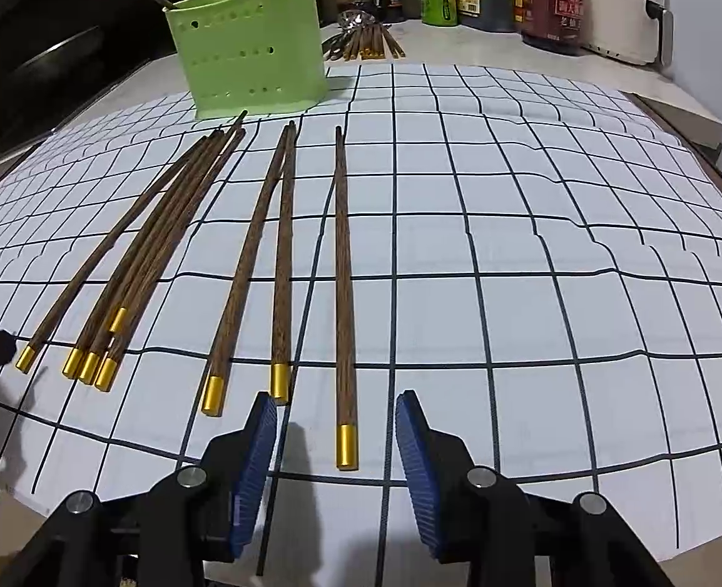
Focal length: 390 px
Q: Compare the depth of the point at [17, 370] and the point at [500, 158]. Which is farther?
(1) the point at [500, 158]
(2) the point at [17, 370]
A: 1
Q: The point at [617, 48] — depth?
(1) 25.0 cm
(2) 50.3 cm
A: 2
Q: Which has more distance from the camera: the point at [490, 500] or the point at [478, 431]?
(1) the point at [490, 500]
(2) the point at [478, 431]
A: 2
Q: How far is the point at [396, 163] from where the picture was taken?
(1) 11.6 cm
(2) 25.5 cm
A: 2
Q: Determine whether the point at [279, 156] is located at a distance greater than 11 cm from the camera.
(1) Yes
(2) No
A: 1
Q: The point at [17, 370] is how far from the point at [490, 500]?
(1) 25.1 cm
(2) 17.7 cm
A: 1
